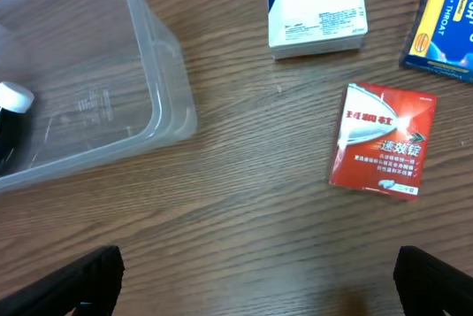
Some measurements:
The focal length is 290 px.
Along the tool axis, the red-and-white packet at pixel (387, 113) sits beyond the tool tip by 16 cm.
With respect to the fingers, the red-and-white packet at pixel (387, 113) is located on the right.
